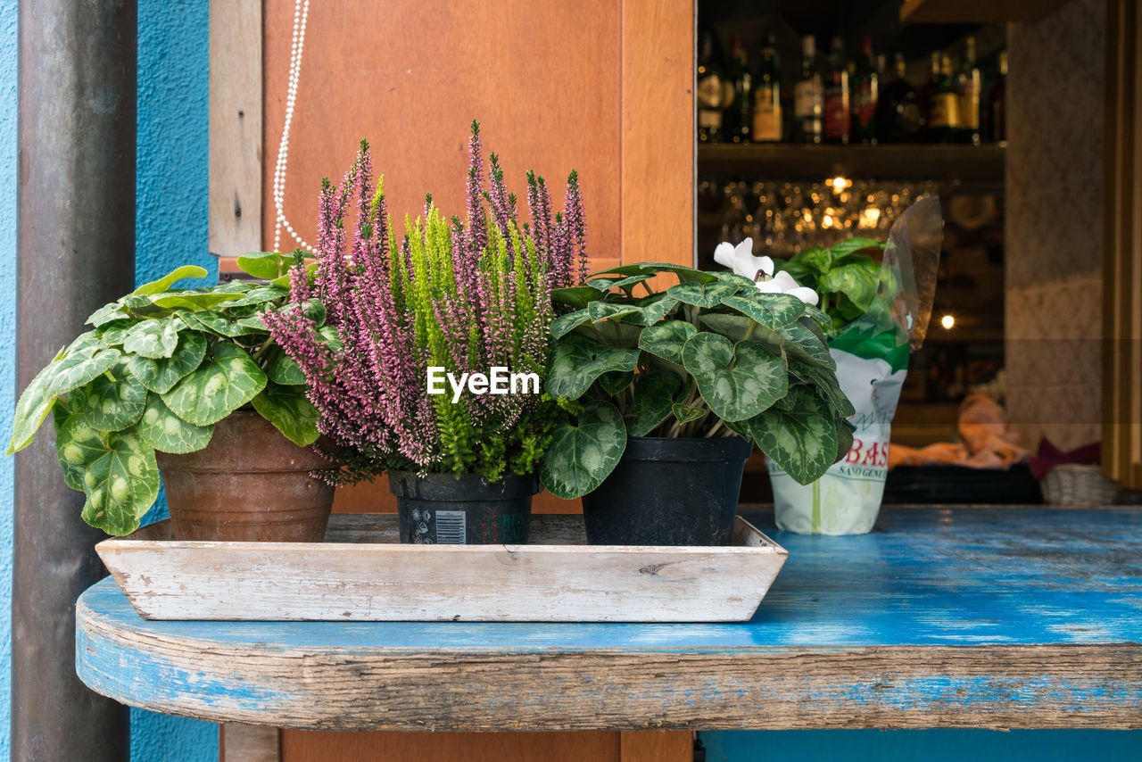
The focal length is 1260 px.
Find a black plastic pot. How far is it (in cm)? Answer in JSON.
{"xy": [669, 492], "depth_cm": 86.3}
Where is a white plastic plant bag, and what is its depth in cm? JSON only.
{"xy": [864, 365], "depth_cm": 118.3}
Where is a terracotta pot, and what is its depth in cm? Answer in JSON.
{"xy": [247, 487], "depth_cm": 88.5}
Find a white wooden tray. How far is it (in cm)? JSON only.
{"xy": [444, 575], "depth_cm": 81.7}
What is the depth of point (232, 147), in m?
1.131
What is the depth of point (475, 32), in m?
1.157
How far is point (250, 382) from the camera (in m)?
0.848
